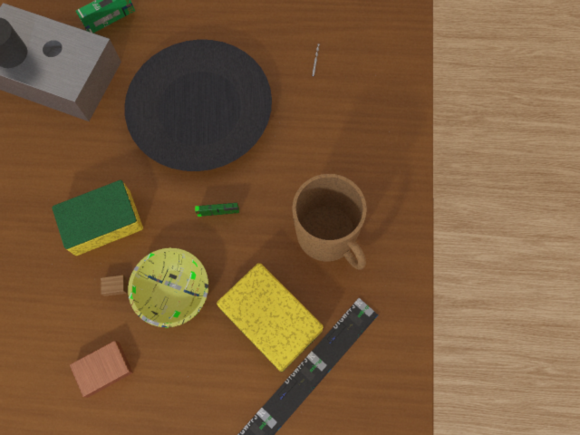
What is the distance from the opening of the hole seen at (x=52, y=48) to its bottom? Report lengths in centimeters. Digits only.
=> 1.8
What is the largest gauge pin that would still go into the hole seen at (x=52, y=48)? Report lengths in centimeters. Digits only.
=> 2.8
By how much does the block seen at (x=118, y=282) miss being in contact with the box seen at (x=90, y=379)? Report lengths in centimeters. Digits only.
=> 6.2
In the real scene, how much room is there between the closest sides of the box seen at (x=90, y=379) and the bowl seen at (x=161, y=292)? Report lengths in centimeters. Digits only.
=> 4.3
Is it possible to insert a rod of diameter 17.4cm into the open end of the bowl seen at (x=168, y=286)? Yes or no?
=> No.
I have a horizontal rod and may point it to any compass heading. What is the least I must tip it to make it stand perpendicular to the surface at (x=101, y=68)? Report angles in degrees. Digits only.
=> 0
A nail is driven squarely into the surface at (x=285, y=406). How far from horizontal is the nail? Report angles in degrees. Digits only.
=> 90
